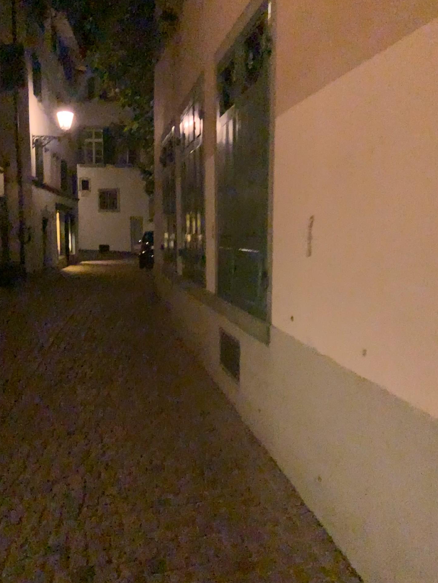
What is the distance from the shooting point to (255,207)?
139 inches

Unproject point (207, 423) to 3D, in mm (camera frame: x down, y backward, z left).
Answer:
(997, -3715, 86)

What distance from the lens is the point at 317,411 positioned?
2.55 meters

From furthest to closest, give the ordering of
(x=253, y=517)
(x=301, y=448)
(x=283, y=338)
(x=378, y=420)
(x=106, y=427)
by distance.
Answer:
(x=106, y=427) → (x=283, y=338) → (x=301, y=448) → (x=253, y=517) → (x=378, y=420)

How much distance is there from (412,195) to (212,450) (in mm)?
2230

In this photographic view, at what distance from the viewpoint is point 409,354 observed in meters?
1.75

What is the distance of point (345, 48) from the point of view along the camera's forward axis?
2.15m

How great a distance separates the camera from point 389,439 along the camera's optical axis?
6.19 ft

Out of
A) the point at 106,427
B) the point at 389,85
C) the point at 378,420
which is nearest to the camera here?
the point at 389,85

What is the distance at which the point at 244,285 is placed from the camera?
12.8 feet

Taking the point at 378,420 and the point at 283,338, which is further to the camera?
the point at 283,338

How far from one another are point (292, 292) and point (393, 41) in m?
1.44

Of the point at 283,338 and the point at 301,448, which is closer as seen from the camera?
the point at 301,448

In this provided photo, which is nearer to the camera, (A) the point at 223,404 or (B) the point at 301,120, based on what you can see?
(B) the point at 301,120

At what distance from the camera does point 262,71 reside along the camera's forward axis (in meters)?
3.30

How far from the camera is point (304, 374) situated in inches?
107

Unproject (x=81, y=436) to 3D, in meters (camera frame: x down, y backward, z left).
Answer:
(1.05, -3.53, 0.99)

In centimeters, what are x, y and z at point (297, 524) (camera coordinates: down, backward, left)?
(118, -249, -40)

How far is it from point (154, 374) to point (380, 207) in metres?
3.25

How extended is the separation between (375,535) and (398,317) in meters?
0.94

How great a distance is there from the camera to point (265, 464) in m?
3.10

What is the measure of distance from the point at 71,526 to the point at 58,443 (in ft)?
3.27

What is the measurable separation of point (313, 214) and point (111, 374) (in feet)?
9.56
